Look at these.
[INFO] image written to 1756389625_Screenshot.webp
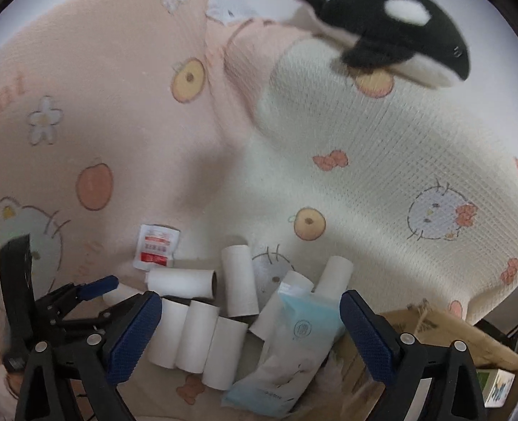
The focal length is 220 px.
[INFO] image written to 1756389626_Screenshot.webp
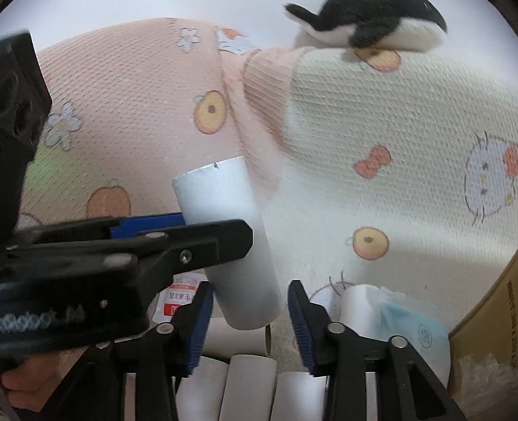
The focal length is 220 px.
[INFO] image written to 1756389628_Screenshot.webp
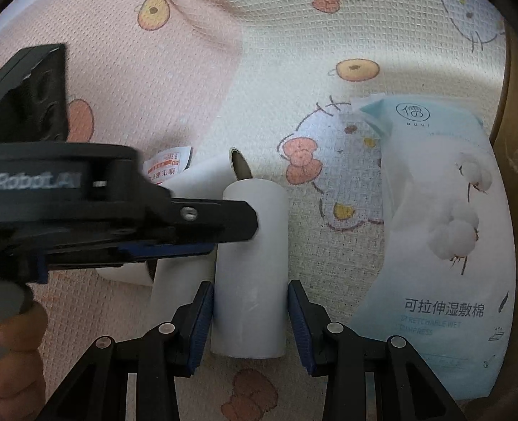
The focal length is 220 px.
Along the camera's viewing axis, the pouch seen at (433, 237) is 6.5 centimeters out.
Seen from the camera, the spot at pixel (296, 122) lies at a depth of 19.5 centimeters.
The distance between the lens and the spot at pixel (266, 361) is 11.3 centimeters.
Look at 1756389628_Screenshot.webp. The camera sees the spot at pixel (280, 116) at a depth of 20.9 centimeters.
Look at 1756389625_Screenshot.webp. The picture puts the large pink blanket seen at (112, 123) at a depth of 24.5 centimeters.
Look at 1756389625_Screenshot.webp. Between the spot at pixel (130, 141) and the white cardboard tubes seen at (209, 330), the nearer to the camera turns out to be the white cardboard tubes seen at (209, 330).
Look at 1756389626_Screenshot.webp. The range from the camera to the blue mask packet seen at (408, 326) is 13.5 centimeters.
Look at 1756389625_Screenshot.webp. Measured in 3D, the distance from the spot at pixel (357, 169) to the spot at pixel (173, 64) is 31.1 centimeters.
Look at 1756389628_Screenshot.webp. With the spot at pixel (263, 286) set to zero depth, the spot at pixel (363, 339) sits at -3.3 centimeters.
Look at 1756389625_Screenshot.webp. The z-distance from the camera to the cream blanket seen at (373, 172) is 26.7 centimeters.
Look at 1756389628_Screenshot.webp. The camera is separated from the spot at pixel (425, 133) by 8.4 centimeters.
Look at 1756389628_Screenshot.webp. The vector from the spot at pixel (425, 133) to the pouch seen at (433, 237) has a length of 5.6 centimeters.
